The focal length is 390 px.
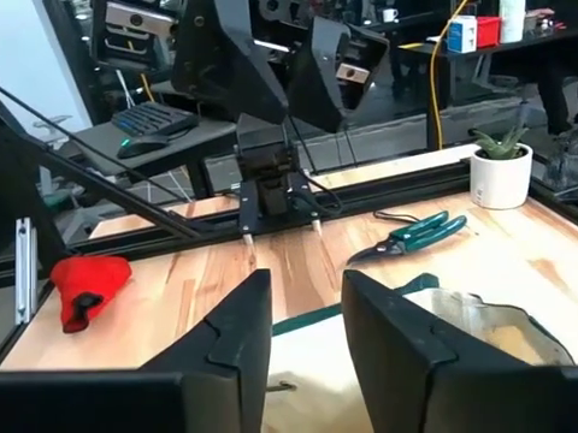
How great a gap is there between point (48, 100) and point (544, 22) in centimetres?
350.3

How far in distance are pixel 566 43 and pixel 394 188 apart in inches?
96.83

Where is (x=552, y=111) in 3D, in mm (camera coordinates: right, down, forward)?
(1658, -665, 2493)

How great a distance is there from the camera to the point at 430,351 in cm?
6.3

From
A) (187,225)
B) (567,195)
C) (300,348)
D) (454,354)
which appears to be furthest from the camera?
(187,225)

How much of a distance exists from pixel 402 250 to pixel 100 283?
1.277 ft

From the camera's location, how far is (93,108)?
3.406m

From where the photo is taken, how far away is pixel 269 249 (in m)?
0.574

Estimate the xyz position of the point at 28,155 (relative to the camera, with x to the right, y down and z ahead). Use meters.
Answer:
(-0.369, -0.086, 0.536)

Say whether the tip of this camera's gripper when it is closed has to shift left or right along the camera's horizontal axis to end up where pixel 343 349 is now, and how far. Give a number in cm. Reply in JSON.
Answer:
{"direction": "right", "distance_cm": 2.5}

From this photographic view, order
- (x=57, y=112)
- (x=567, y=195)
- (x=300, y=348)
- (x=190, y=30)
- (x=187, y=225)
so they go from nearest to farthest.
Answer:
1. (x=190, y=30)
2. (x=300, y=348)
3. (x=567, y=195)
4. (x=187, y=225)
5. (x=57, y=112)

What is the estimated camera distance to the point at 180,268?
0.570 m

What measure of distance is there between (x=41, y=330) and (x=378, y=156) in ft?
9.109

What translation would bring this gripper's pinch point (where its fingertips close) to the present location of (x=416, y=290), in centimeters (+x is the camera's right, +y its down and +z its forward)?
(6.8, 2.5, 12.4)

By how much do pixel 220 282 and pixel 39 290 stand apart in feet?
0.936

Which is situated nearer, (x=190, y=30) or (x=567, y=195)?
(x=190, y=30)

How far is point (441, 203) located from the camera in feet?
1.974

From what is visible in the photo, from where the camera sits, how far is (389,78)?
12.365ft

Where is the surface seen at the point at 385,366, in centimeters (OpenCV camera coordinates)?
(1.9, 2.9, 7.6)

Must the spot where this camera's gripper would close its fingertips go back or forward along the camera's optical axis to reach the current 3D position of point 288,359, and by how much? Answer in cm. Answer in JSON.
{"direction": "forward", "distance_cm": 11.4}

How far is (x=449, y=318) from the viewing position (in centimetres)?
22.0

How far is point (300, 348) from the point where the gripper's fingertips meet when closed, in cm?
13.0

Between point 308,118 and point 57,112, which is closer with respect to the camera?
point 308,118

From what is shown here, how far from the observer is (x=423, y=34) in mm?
3492

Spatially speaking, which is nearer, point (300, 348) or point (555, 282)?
point (300, 348)

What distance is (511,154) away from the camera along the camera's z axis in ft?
1.780

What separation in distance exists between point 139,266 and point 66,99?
3255mm
